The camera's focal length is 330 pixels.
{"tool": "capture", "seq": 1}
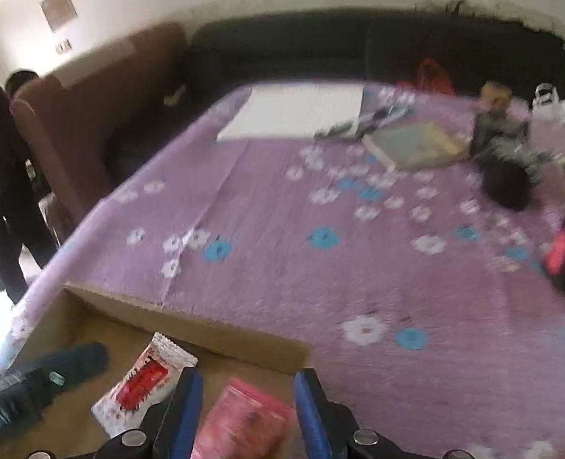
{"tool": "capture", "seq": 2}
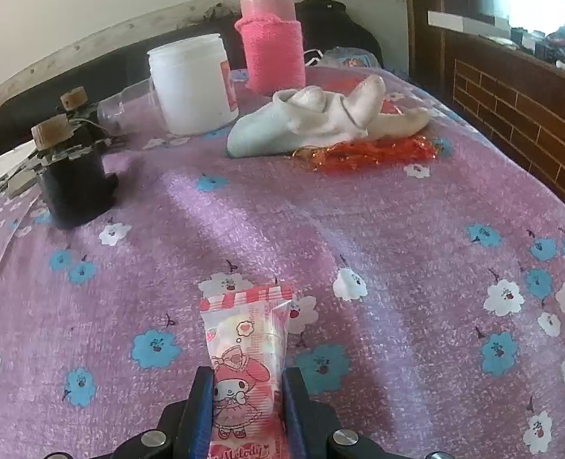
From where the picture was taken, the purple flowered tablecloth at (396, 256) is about 6.7 inches away.
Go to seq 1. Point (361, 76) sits 46.7 inches from the camera.
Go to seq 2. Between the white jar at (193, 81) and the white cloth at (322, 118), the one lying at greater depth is the white jar.
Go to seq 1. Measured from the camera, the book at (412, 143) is 13.8 inches away.
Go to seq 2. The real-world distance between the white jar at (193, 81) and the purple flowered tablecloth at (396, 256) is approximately 10.1 inches.
